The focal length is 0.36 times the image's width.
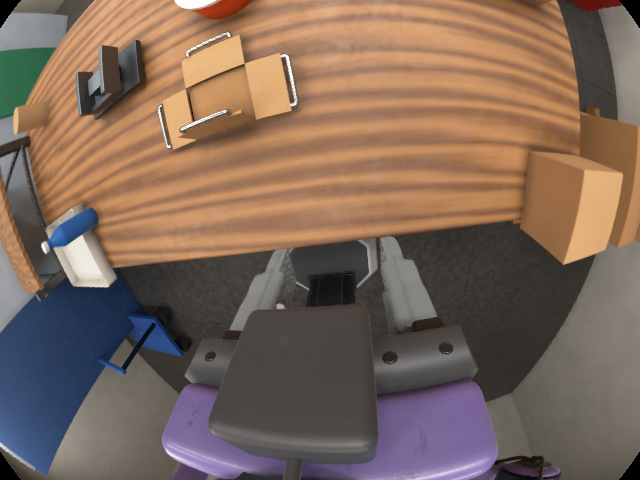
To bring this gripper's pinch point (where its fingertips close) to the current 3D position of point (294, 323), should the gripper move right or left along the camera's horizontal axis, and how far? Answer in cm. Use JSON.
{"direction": "left", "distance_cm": 1.7}

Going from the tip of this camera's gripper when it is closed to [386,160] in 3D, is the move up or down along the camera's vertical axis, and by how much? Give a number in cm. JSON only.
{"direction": "up", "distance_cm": 16.7}

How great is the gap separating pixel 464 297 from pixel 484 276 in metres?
0.230

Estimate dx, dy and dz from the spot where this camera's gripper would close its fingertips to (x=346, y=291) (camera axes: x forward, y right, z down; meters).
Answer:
(0.896, 0.112, 0.226)

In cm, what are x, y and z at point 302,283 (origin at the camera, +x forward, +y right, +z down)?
(124.1, -9.5, 23.7)

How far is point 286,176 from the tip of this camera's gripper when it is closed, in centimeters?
33.0

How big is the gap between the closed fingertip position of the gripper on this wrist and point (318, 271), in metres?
1.048

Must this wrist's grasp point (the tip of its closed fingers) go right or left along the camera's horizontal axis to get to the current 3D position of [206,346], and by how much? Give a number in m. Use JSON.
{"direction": "left", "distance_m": 0.054}

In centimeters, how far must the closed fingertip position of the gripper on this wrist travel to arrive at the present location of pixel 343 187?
31.5

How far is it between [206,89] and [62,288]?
218.1 centimetres

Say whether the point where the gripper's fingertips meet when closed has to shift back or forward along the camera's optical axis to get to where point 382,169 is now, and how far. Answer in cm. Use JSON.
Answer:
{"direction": "forward", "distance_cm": 26.6}

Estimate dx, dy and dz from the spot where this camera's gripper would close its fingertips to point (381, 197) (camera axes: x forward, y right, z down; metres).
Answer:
(0.293, 0.113, -0.100)

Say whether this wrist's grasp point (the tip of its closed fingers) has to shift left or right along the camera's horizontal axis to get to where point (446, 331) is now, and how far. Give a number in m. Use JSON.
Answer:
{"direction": "right", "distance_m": 0.030}

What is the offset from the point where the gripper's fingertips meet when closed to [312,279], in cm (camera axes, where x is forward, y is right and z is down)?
(104.1, -5.0, 19.3)

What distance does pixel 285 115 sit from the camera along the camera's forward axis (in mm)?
389

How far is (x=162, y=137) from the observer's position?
415 mm

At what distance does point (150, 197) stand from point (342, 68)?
1.798 ft

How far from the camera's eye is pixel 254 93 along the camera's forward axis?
35.7cm

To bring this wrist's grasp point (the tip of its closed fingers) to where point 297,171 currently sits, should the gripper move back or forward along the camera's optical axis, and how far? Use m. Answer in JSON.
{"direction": "forward", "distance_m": 0.282}

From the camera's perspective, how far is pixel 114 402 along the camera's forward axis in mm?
1819
